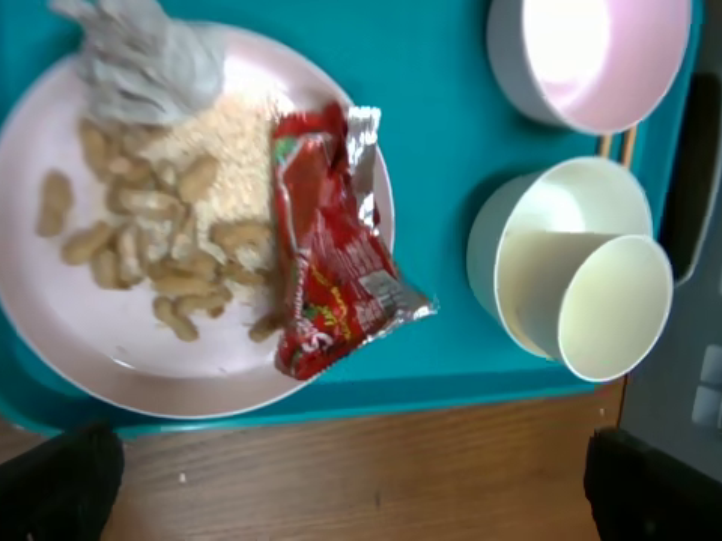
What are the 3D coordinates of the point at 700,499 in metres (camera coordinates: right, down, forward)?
(0.046, 0.031, 0.066)

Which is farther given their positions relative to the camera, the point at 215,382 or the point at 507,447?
the point at 507,447

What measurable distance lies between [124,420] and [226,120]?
0.519 ft

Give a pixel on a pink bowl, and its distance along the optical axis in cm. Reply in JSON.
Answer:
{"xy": [587, 53], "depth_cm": 30.6}

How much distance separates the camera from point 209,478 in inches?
10.97

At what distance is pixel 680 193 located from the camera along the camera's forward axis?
0.370m

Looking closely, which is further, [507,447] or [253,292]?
[507,447]

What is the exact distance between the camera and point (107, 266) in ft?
0.731

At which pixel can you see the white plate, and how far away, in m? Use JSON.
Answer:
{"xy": [60, 319], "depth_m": 0.224}

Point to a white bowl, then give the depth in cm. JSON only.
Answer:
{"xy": [519, 248], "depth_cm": 27.4}

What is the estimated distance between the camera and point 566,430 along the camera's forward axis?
1.262ft

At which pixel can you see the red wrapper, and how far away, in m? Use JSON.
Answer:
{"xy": [331, 242], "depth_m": 0.238}

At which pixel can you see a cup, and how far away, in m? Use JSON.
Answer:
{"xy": [617, 307], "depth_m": 0.265}

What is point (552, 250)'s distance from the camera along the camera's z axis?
257 millimetres

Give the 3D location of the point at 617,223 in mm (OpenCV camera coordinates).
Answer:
(164, -30, 312)

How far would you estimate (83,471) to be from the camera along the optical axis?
3.21 inches

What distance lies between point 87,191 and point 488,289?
0.686ft

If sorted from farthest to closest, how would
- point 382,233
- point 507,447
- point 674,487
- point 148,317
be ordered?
point 507,447
point 382,233
point 148,317
point 674,487

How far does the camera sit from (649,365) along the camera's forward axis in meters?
0.385

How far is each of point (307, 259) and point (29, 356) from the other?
0.141 metres

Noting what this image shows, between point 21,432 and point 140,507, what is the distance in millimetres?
75

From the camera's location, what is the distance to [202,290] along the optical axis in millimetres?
238

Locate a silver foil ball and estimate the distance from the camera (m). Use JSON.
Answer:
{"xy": [145, 68], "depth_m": 0.185}
